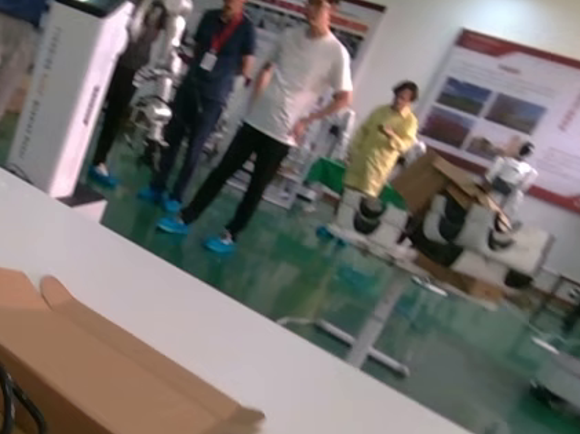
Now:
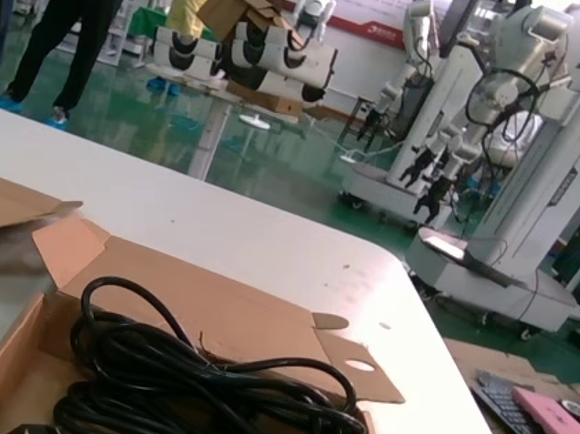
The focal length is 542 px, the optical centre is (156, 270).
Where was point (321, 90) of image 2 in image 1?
[529, 277]
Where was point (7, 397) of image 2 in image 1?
out of view
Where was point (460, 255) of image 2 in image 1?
out of view
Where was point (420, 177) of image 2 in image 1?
out of view
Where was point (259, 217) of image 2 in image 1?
out of view
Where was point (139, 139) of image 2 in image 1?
[299, 283]
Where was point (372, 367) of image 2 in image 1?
out of view
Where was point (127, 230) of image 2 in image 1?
out of view
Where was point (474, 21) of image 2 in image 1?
out of view
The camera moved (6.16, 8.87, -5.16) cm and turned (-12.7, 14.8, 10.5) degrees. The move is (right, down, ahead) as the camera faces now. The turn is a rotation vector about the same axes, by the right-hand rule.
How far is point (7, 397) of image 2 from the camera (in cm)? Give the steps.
Same point in image 1: out of view, so can't triangulate
Depth ~ 34.9 cm
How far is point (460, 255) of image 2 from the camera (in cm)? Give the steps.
Same point in image 1: out of view, so can't triangulate
Depth ~ 217.3 cm
